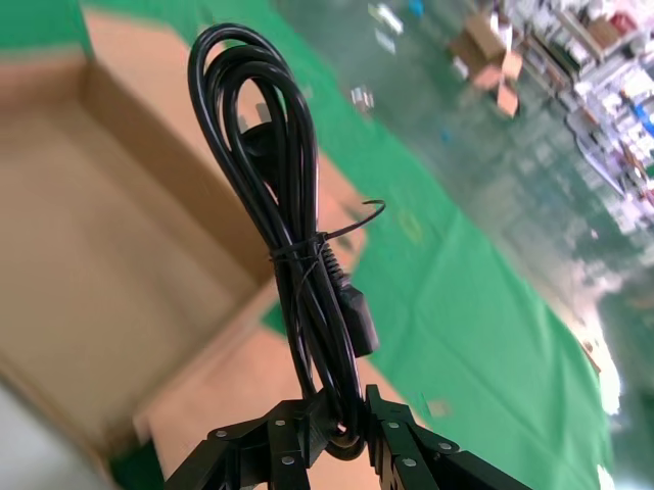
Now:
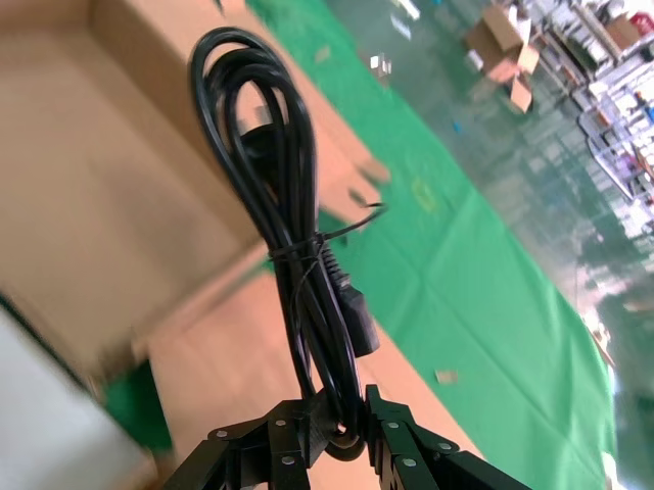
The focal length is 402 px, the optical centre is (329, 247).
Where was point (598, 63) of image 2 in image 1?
[581, 64]
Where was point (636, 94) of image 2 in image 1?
[620, 92]
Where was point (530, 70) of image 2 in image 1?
[515, 75]
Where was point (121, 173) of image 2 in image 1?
[117, 242]
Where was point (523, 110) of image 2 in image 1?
[510, 114]
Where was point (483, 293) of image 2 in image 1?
[473, 318]
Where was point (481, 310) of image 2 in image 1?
[471, 337]
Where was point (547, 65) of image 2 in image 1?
[531, 69]
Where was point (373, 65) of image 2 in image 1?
[355, 99]
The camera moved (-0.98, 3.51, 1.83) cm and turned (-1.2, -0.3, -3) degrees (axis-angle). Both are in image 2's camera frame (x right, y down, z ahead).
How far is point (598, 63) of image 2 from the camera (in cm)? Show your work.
Same point in image 1: (581, 64)
Lens distortion: small
Corrected for the turn = (581, 64) rotated by (1.2, 0.3, 3) degrees = (596, 67)
Shift in y = 67 - 63 = 4 px, too small to triangulate
Depth ~ 565.3 cm
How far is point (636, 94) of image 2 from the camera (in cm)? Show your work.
Same point in image 1: (620, 92)
Lens distortion: small
Corrected for the turn = (620, 92) rotated by (1.2, 0.3, 3) degrees = (634, 97)
Shift in y = 97 - 94 = 3 px, too small to triangulate
Depth ~ 575.0 cm
